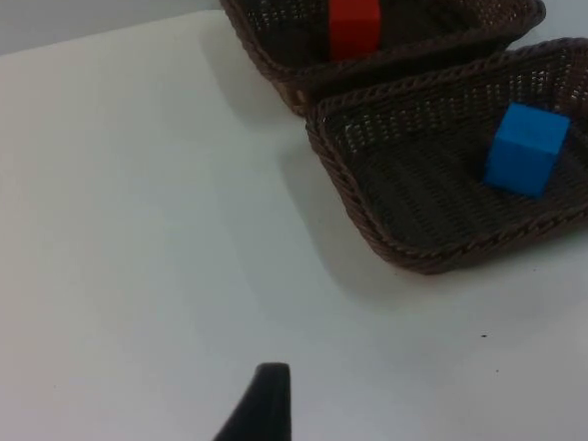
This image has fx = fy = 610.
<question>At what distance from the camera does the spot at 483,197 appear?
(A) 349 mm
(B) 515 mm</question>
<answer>B</answer>
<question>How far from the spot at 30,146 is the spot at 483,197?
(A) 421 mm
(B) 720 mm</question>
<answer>A</answer>
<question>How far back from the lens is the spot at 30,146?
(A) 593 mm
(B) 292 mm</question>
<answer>A</answer>
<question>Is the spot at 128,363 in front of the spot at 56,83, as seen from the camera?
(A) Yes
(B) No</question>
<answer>A</answer>
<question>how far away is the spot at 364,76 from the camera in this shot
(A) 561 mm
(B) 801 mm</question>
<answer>A</answer>
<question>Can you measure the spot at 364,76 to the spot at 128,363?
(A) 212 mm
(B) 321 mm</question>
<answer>B</answer>
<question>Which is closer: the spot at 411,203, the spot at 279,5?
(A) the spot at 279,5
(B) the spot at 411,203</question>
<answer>B</answer>
